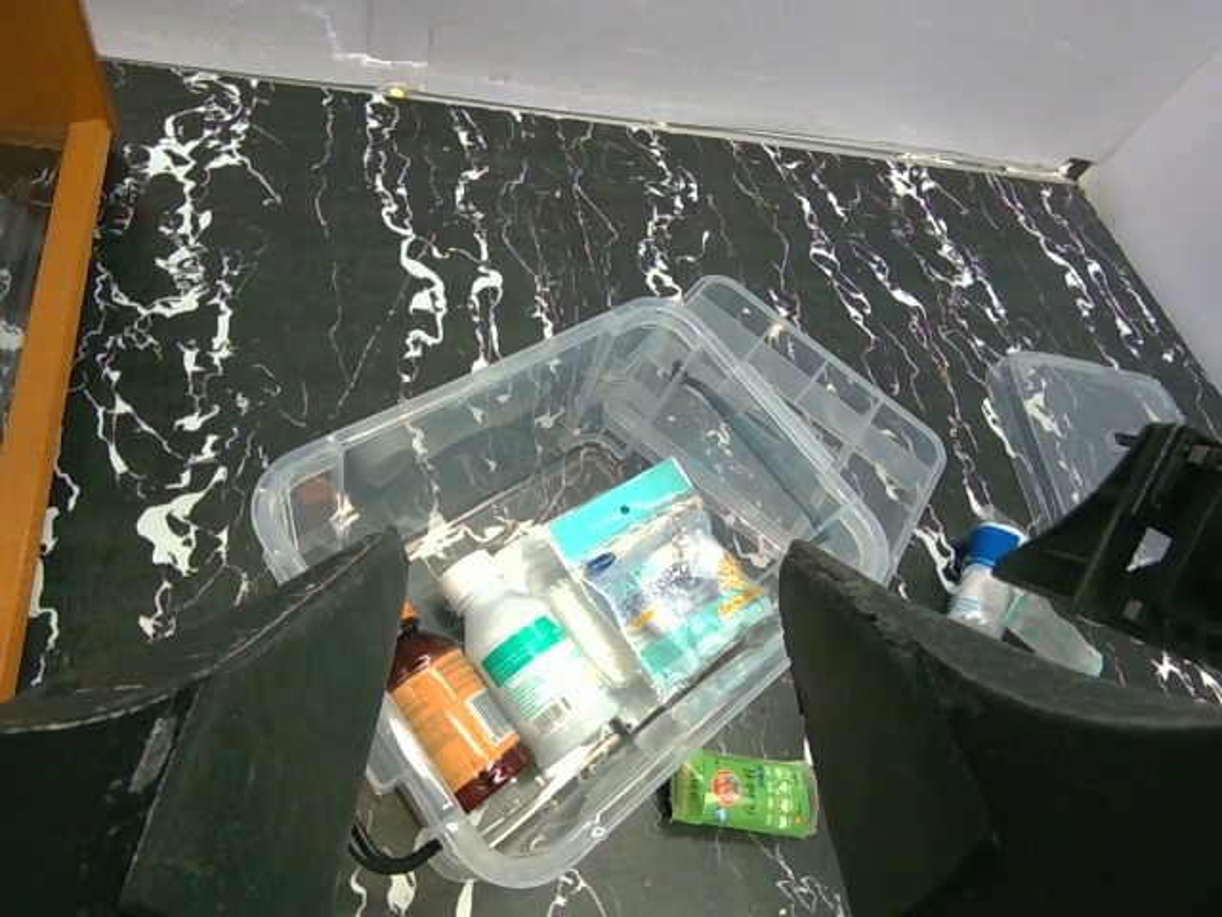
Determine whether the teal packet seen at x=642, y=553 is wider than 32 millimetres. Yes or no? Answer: Yes
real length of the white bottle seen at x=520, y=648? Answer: 98 millimetres end to end.
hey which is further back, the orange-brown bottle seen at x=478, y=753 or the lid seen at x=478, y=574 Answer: Looks like the lid.
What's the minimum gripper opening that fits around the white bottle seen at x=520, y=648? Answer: I'd put it at 40 millimetres.
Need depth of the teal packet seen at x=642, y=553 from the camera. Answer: The camera is 370 millimetres from the teal packet seen at x=642, y=553.
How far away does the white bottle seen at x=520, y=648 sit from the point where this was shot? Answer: 328 millimetres.
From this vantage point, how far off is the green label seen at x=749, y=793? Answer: Looks like 346 millimetres.
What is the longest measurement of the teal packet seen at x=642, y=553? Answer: Around 97 millimetres long.
